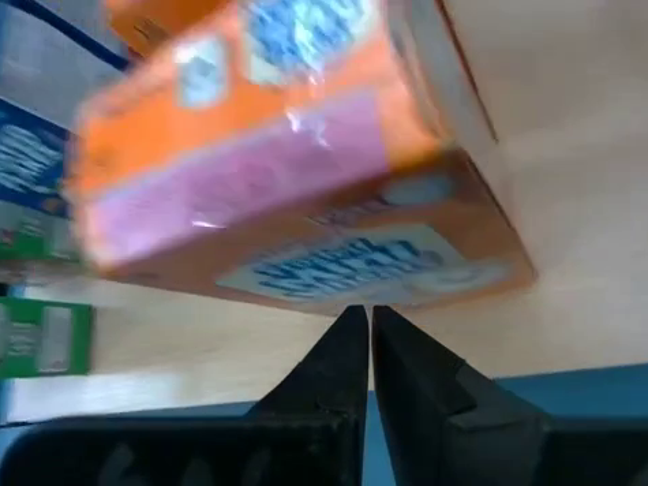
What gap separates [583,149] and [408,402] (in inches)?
5.18

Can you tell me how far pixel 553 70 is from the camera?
170 millimetres

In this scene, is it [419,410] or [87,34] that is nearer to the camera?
[419,410]

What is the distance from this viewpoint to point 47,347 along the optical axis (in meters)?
0.240

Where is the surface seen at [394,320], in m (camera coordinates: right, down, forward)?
(0.015, 0.017, 0.095)

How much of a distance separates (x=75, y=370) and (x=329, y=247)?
23.4 cm

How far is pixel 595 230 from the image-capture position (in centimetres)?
14.9

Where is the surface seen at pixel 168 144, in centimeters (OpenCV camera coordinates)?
(-2.6, -1.7, 7.4)

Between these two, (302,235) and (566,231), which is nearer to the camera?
(302,235)

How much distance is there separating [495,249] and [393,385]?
0.135ft

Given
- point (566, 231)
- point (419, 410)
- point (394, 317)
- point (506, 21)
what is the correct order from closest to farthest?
point (419, 410) → point (394, 317) → point (566, 231) → point (506, 21)

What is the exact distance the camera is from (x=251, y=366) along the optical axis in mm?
204

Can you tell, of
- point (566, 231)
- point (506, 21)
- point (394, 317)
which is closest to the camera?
point (394, 317)

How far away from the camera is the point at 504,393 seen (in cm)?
6.4

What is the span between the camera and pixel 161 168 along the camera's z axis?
74 millimetres

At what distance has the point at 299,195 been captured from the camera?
0.063m

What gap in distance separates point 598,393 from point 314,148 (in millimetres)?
143

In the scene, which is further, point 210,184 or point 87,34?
point 87,34

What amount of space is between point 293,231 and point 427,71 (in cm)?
3.2

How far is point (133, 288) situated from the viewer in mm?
259

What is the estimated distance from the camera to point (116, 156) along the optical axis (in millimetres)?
79

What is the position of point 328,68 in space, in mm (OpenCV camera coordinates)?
(1, -25, 63)

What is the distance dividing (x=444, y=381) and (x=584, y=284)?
10.6 cm
